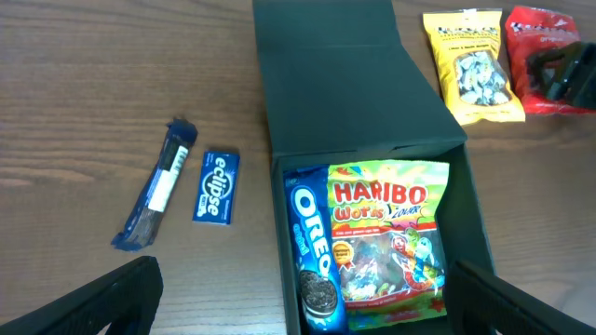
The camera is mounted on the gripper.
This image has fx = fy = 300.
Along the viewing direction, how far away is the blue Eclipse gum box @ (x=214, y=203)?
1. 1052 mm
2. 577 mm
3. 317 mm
3.
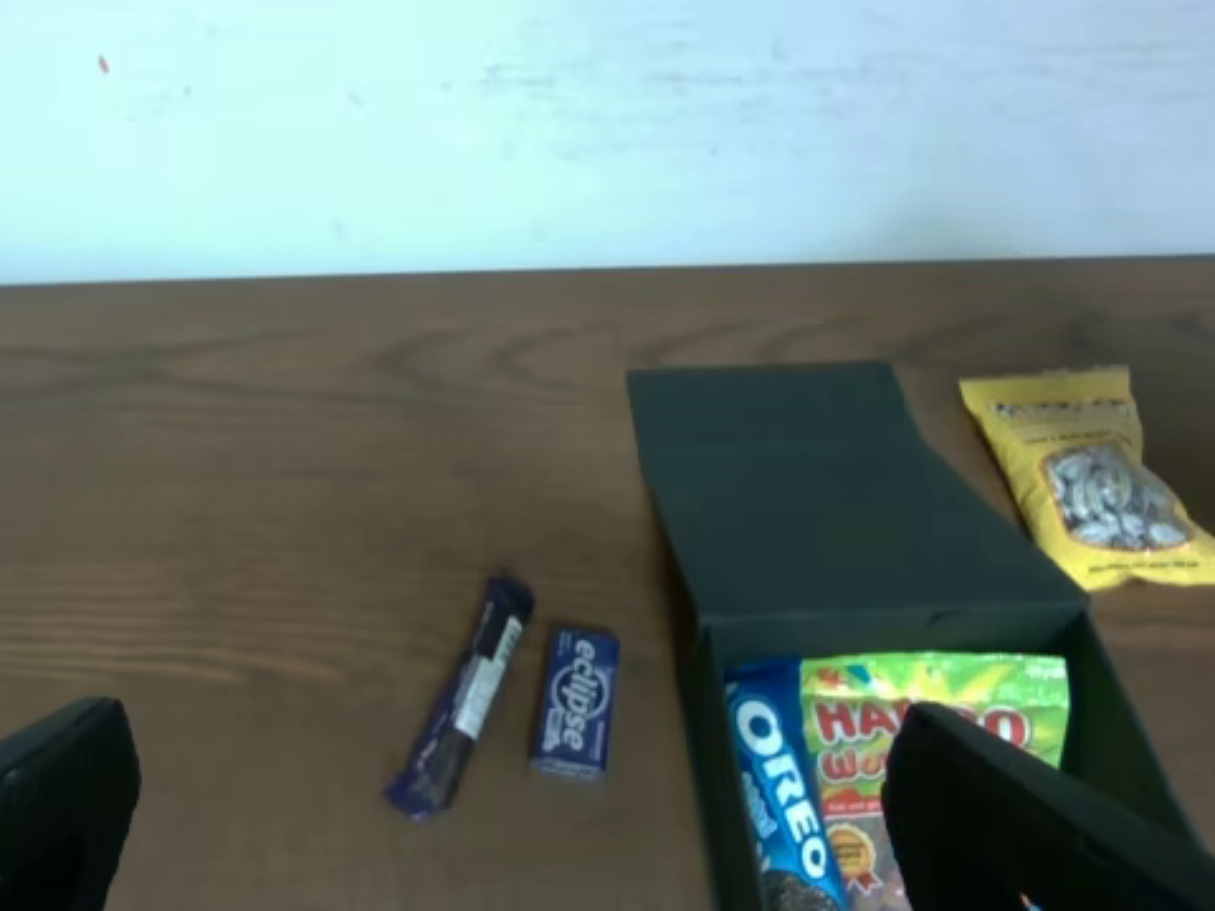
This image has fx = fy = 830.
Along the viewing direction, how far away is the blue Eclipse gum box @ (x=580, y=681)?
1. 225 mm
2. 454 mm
2.
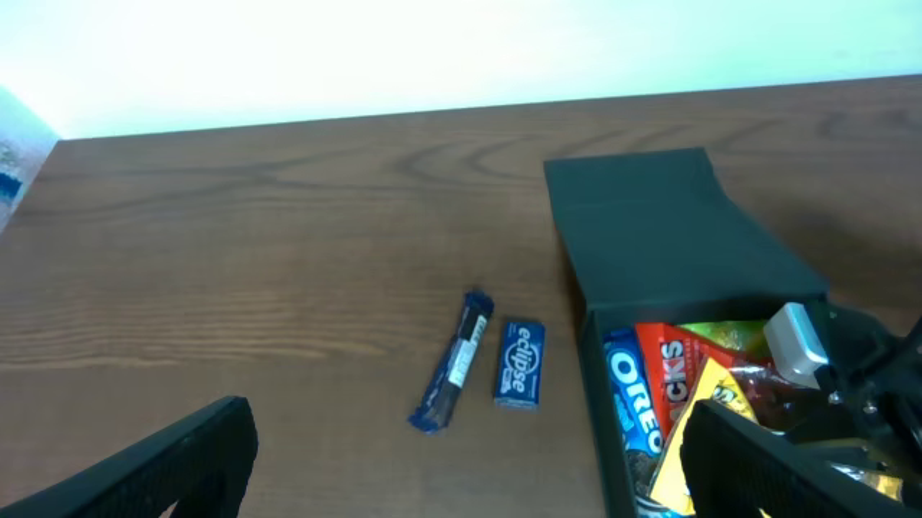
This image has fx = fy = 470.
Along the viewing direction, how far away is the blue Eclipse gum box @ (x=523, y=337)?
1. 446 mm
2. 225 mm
1.
